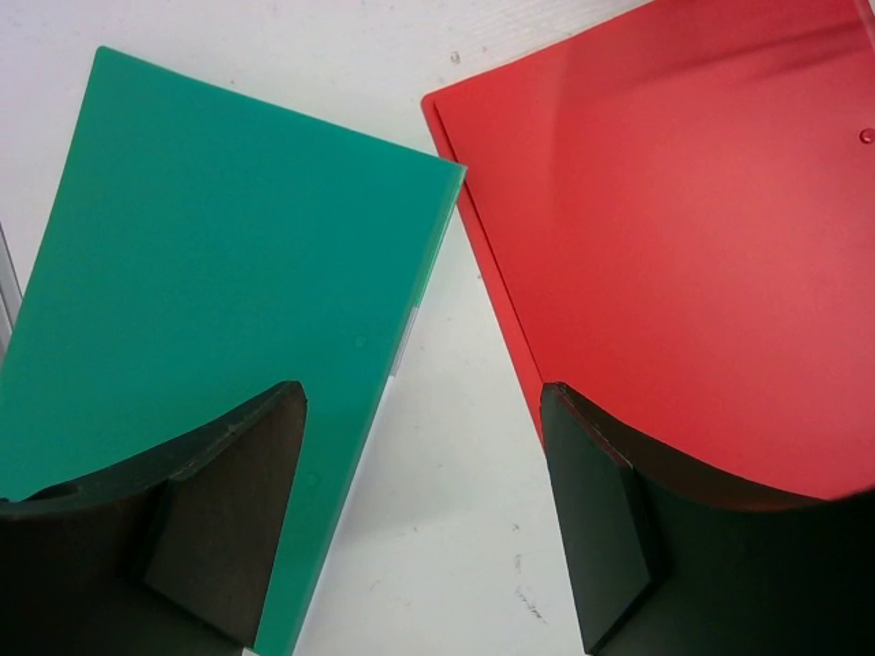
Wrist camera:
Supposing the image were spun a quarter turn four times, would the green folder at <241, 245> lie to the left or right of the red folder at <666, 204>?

Left

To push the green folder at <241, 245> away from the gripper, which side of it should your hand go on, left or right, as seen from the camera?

Right

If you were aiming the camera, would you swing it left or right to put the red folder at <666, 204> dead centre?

Right

